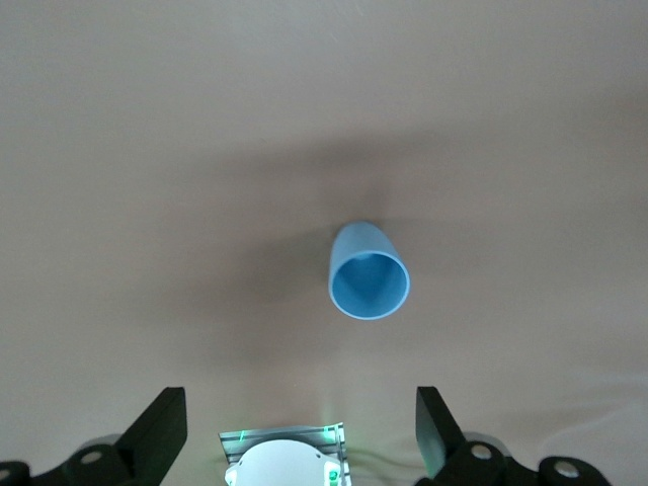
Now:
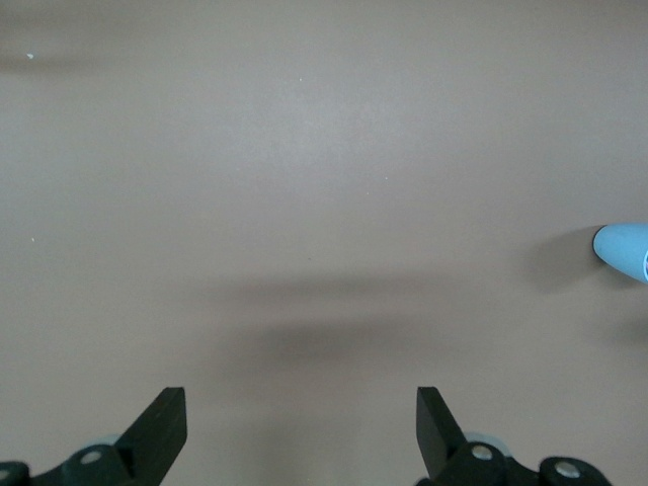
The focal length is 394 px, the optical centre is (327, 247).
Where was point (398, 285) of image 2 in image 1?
[385, 175]
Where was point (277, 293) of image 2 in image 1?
[230, 196]
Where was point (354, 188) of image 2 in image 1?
[317, 40]
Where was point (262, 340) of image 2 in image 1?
[221, 255]
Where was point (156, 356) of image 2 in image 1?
[97, 283]
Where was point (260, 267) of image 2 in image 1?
[202, 165]
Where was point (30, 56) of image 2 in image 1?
out of view
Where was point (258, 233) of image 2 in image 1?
[190, 118]
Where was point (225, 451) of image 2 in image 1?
[200, 372]
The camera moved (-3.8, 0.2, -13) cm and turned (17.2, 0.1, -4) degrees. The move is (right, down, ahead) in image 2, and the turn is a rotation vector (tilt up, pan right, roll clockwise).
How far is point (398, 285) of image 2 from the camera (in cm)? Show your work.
Same point in image 1: (385, 175)
Lens distortion: small
With the camera's turn undone = (385, 175) rotated by (-17.2, -0.1, 4) degrees = (385, 298)
Parallax in x = 385 - 398 = -13 px
Pixels from centre = 385 - 327 = 58 px
Depth = (focal length * move right - pixels from centre * move ahead) / parallax = (394 * (-3.8) - 58 * (-13)) / (-13) = (-1497.2 - (-754)) / (-13) = -743.2 / (-13) = 57.2 cm
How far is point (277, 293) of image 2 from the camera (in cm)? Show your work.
Same point in image 1: (230, 196)
Lens distortion: small
With the camera's turn undone = (230, 196) rotated by (-17.2, -0.1, 4) degrees = (229, 308)
Parallax in x = 229 - 277 = -48 px
Pixels from centre = 229 - 327 = -98 px
Depth = (focal length * move right - pixels from centre * move ahead) / parallax = (394 * (-3.8) - (-98) * (-13)) / (-48) = (-1497.2 - 1274) / (-48) = -2771.2 / (-48) = 57.7 cm
